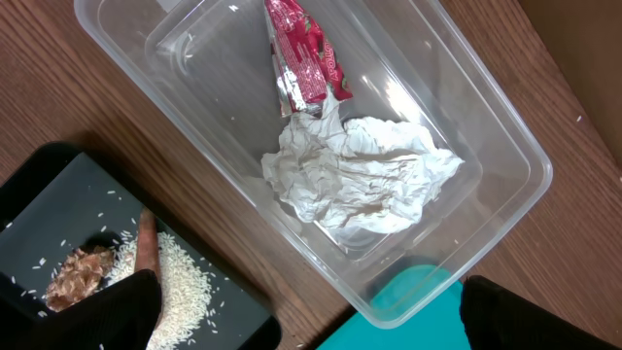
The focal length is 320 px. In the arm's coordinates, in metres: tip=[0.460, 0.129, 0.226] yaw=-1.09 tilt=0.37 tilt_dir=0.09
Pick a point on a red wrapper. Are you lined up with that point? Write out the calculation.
Red wrapper: pixel (307, 67)
Spot straight below the gripper: (280, 190)
Error right in the image ≈ 0.023 m
Error up in the image ≈ 0.107 m
Image right, in the arm's axes = (cos(yaw), sin(yaw)) = (cos(-1.09), sin(-1.09)) = (0.462, -0.887)
Image up, in the arm's axes = (-sin(yaw), cos(yaw)) = (0.887, 0.462)
Move = error right · image right + error up · image up = 0.023 · (0.462, -0.887) + 0.107 · (0.887, 0.462) = (0.106, 0.029) m
New position = tip + move = (0.460, 0.129) + (0.106, 0.029) = (0.566, 0.158) m
Length of the move = √(0.106² + 0.029²) = 0.110 m
Lined up (within 0.02 m)? 0.110 ≥ 0.02, so no
